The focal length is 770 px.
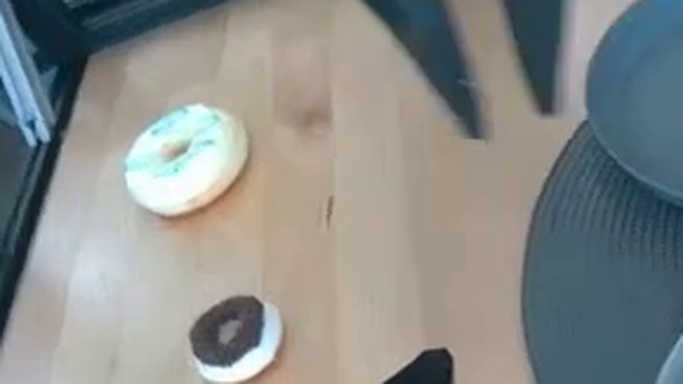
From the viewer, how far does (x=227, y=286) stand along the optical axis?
0.476m

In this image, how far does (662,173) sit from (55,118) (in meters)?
0.522

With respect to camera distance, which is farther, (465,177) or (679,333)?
(465,177)

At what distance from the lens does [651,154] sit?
1.256 ft

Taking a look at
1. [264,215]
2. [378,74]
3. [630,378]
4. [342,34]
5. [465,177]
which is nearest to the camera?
[630,378]

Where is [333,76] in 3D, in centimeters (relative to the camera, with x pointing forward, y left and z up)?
(57.6, 0.3, 8.1)

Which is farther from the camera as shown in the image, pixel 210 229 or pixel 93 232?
pixel 93 232

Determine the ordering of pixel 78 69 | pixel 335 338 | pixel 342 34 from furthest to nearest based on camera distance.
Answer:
pixel 78 69
pixel 342 34
pixel 335 338

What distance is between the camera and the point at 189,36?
2.337 feet

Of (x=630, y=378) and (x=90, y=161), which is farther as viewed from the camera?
(x=90, y=161)

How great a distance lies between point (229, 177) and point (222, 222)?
0.100ft

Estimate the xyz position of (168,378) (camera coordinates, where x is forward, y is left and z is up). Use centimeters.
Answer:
(44.6, 9.4, -10.4)

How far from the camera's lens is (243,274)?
1.560ft

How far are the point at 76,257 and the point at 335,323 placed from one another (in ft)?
0.748

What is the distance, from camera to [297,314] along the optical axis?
17.10 inches

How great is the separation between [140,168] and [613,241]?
31.9cm

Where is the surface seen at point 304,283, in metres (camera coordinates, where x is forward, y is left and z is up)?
(0.447, 0.019, -0.053)

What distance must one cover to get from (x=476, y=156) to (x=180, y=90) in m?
0.293

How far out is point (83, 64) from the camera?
76.0 cm

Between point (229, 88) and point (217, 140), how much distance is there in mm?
105

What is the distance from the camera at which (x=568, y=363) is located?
0.333 meters

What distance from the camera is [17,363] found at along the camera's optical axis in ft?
1.687

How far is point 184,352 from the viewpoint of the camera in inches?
17.89
